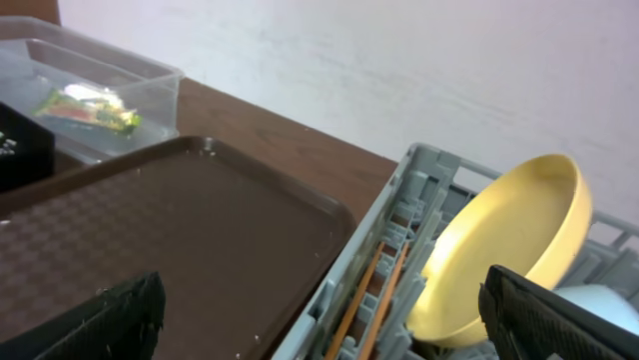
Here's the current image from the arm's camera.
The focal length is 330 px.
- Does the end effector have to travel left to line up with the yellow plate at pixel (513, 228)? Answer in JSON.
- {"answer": false}
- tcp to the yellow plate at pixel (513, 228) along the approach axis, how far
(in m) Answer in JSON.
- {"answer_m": 0.175}
